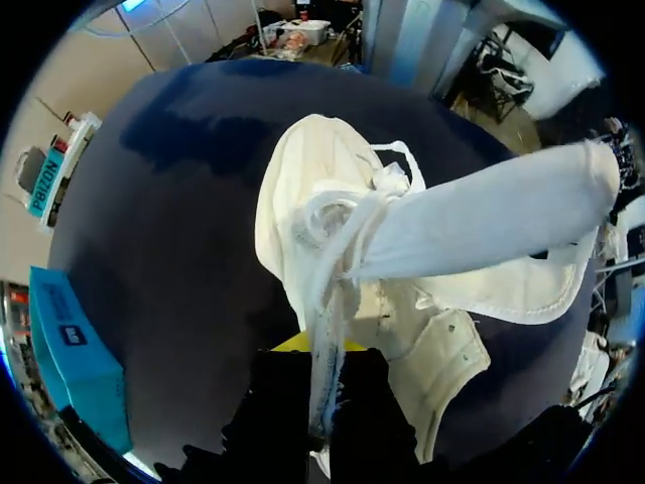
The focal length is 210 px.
[request] So how far is the spot at pixel 195,319 from the spot at pixel 186,211? (in millimeters) Reply in plain English.
[reply] approx 141 millimetres
[request] How distant is the spot at pixel 166,273 from the spot at pixel 200,208? (in millimeters) Reply in plain English.
[reply] Somewhere around 100 millimetres.
[request] Depth check: which is nearer the camera, the spot at pixel 215,354 or the spot at pixel 200,208? Reply in plain English.
[reply] The spot at pixel 215,354, it seems.
[request] At what distance from the camera does the spot at pixel 293,100 appear? (in millimeters) Reply in plain English.
[reply] I'd estimate 274 millimetres.
[request] How far is the spot at pixel 195,319 from where the picture was taken? (in millimeters) Reply in plain English.
[reply] Its depth is about 218 millimetres.
[request] Is the spot at pixel 231,415 more than 400 millimetres from where the picture was taken? True or false?
[reply] False.
[request] Measure the spot at pixel 215,354 to the spot at pixel 293,100, straight line. (in millimeters) Reply in plain English.
[reply] Roughly 373 millimetres in a straight line.
[request] Say the depth of the spot at pixel 186,211. (in millimeters) Reply in plain English.
[reply] Close to 244 millimetres.
